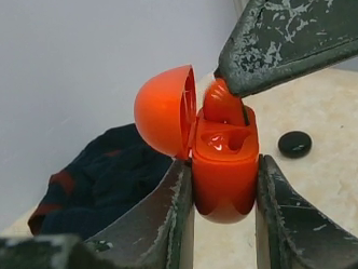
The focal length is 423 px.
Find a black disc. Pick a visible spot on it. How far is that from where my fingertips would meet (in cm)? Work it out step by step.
Where the fingertips would meet: pixel (228, 166), depth ≈ 14.9 cm
Black disc: pixel (294, 141), depth ≈ 60.9 cm
Ahead = object depth - fingertip depth = 60.9 - 14.9 = 46.0 cm
Right of the fingertips ≈ 9.9 cm
Down from the fingertips ≈ 2.4 cm
Total distance = sqrt(ahead^2 + right^2 + down^2) = sqrt(46.0^2 + 9.9^2 + 2.4^2) = 47.1 cm
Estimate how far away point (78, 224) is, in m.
0.514
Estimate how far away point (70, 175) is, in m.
0.582
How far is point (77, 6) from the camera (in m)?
0.641
